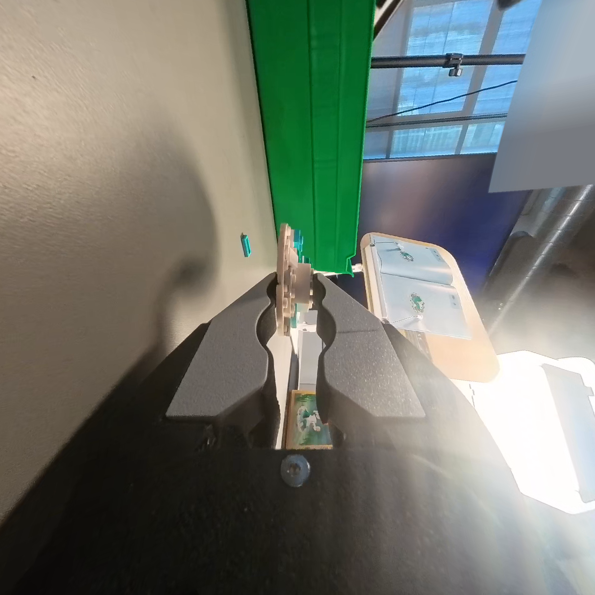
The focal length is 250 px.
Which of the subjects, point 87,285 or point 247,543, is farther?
point 87,285

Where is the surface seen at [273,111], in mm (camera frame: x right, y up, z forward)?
(-23, 182, 243)

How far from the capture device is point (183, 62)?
0.112 metres

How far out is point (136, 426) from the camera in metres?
0.062

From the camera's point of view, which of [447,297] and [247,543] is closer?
[247,543]

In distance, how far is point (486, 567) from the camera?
0.128 feet

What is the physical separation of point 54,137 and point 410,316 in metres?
0.491

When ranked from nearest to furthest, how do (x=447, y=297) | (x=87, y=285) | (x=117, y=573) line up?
(x=117, y=573) < (x=87, y=285) < (x=447, y=297)

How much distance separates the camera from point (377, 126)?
2.382 meters

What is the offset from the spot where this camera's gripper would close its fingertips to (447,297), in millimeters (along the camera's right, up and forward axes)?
(308, -13, 357)

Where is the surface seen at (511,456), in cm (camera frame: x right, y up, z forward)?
(39.3, -29.3, 45.8)

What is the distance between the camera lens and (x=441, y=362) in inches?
16.69

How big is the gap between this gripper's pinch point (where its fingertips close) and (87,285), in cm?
10.3

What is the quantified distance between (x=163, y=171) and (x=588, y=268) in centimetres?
335.7

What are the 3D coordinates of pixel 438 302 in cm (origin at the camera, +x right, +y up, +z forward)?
(28.0, -1.0, 49.7)

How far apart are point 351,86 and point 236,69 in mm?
102

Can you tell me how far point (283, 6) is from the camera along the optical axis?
0.641ft

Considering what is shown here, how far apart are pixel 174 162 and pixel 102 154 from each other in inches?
1.51

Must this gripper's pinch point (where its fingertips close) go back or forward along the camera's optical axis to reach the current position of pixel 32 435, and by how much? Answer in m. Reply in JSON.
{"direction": "back", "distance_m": 0.099}

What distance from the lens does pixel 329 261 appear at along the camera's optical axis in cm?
33.4

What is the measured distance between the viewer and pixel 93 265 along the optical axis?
69mm

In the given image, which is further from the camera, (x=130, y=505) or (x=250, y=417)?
(x=250, y=417)

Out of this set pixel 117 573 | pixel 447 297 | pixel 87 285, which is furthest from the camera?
pixel 447 297

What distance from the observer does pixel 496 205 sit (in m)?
1.333

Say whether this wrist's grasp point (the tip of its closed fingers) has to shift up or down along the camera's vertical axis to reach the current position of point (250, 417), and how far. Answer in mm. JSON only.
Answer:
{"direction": "down", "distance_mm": 48}

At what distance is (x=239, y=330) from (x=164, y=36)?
0.120m

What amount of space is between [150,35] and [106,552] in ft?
0.485
